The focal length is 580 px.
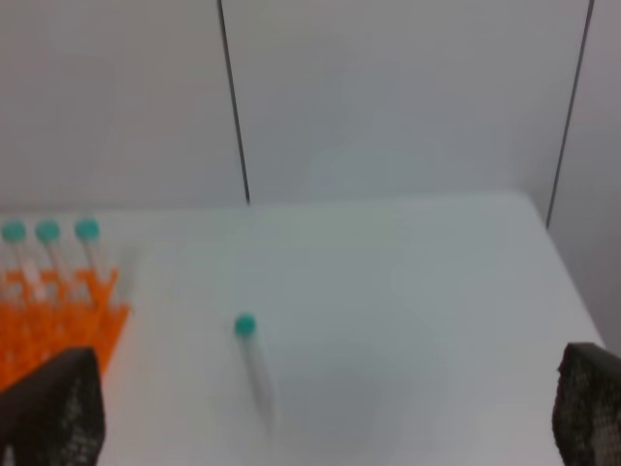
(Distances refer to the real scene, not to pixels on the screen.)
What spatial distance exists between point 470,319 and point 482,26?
0.32 meters

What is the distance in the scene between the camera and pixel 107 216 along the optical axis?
30.50 inches

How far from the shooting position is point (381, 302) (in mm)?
614

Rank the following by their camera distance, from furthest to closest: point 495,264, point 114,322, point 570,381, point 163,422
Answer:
point 495,264 → point 114,322 → point 163,422 → point 570,381

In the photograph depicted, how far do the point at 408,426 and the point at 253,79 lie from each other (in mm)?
413

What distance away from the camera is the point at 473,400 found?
512 millimetres

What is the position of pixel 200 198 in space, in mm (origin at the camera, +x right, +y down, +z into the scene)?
(-144, -51, 775)

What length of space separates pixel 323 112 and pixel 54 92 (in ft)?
1.03

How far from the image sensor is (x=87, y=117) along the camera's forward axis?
70.9 cm

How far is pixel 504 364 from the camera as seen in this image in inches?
21.30

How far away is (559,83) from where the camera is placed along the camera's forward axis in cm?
67.5

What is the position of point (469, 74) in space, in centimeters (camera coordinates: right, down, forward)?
(18.3, -18.5, 67.1)

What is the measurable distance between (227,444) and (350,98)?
407 mm

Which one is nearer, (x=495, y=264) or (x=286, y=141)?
(x=495, y=264)

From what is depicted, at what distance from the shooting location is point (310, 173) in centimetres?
75.1

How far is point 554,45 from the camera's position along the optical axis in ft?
2.13

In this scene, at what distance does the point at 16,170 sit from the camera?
2.465 feet

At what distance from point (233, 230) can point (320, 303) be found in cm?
17.4

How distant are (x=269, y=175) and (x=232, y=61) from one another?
6.00 inches

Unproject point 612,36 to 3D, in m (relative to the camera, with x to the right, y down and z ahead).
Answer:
(0.335, -0.221, 0.650)

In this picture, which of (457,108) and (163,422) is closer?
(163,422)

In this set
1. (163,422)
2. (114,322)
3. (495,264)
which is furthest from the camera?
(495,264)
